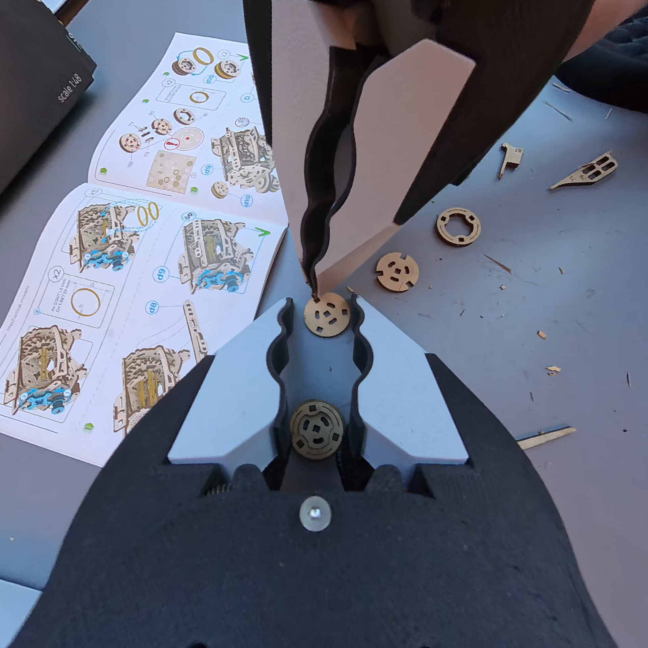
**the depth at the darker ringed disc seen at [316, 429]? Use cm.**
13.4 cm

**how far away is the open instruction booklet seen at [140, 245] from the camera in this shot
Use cm.**
16.3 cm

**How far away from the viewer does the black box seen at [35, 87] sit? Use cm.**
17.0 cm

**Depth reading at the thin stick seen at [545, 436]? Use cm.**
13.0 cm

**is pixel [215, 191] more distant from the lens than pixel [611, 462]**
yes

